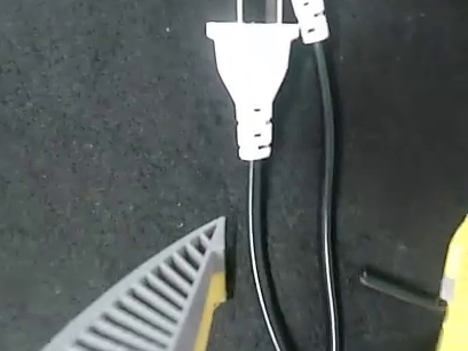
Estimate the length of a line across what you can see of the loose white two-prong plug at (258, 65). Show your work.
Physical size ~ 1.9 cm
Opposite edges: (215, 55), (286, 72)
Size in pixels = sqrt((286 - 215)**2 + (72 - 55)**2) = 73 px
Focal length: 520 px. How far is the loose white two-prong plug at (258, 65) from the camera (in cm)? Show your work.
Distance from the camera = focal length * physical size / size in pixels = 520 * 1.9 / 73 = 13.5 cm
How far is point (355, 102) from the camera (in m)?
0.146
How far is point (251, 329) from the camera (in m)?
0.156
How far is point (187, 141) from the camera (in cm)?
15.0
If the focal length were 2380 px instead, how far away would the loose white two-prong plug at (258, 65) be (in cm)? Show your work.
Distance from the camera = focal length * physical size / size in pixels = 2380 * 1.9 / 73 = 61.9 cm
